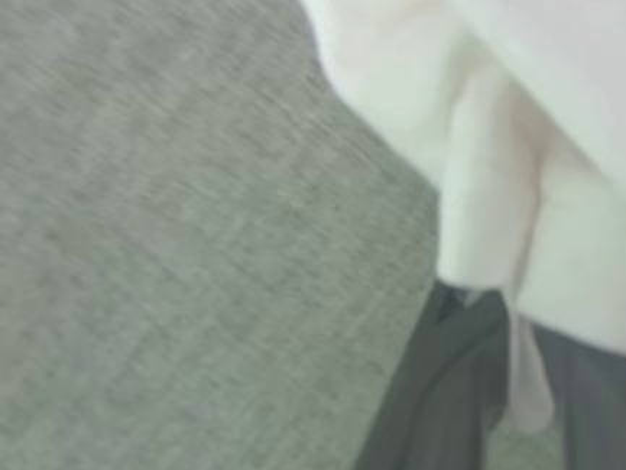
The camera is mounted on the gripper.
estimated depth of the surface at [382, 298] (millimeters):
115
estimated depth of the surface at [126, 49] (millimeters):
127
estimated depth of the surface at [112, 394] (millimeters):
137
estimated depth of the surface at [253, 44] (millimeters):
118
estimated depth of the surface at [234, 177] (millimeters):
123
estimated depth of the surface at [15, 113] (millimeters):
138
